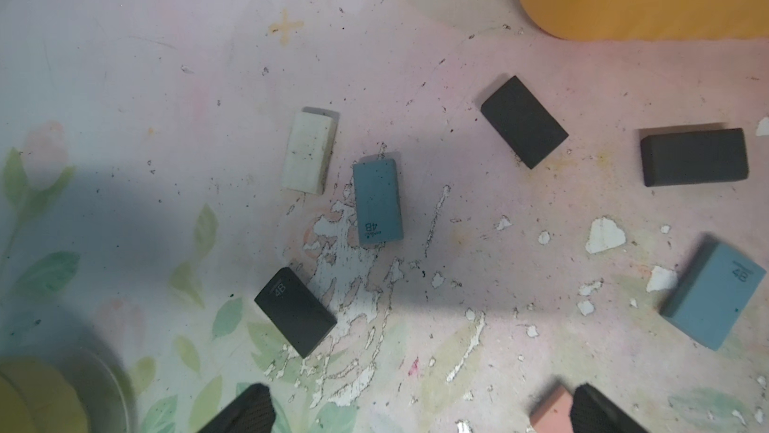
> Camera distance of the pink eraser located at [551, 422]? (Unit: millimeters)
159
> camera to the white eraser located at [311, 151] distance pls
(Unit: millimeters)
186
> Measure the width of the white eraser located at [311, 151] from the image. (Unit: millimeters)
27
